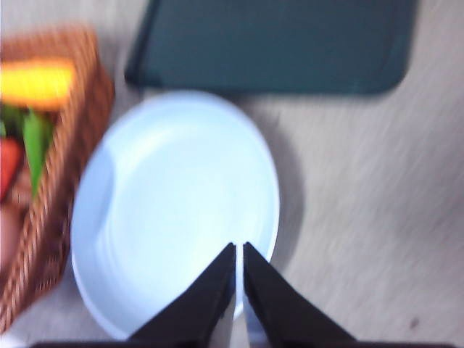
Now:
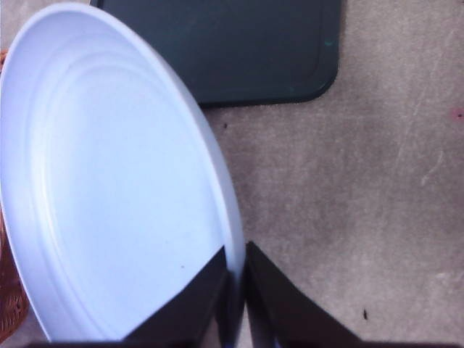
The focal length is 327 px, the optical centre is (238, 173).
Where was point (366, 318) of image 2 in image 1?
[413, 328]
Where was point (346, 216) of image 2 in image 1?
[403, 220]
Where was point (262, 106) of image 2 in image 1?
[320, 99]
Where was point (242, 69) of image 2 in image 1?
[303, 60]
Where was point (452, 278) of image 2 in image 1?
out of view
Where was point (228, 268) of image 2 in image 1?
on the gripper
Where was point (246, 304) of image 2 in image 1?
on the gripper
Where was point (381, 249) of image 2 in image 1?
[439, 259]
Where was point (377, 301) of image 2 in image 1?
[429, 311]
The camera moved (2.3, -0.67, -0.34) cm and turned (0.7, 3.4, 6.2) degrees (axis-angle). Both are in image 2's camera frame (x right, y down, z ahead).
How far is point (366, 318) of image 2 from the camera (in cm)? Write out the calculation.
In image 1: (413, 328)
Lens distortion: small
Corrected for the turn = (413, 328) rotated by (-0.7, -3.4, -6.2) degrees = (405, 310)
Disparity in x = 405 - 366 = 39 px
Pixels from centre = 405 - 238 = 167 px
Depth = (focal length × move right - pixels from centre × move ahead) / disparity = (327 × 2.3 - 167 × (-0.34)) / 39 = (752.1 - (-56.78)) / 39 = 808.88 / 39 = 20.7 cm
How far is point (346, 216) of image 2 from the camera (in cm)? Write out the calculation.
In image 1: (403, 220)
Lens distortion: small
Corrected for the turn = (403, 220) rotated by (-0.7, -3.4, -6.2) degrees = (384, 206)
Disparity in x = 384 - 346 = 38 px
Pixels from centre = 384 - 238 = 146 px
Depth = (focal length × move right - pixels from centre × move ahead) / disparity = (327 × 2.3 - 146 × (-0.34)) / 38 = (752.1 - (-49.64)) / 38 = 801.74 / 38 = 21.1 cm
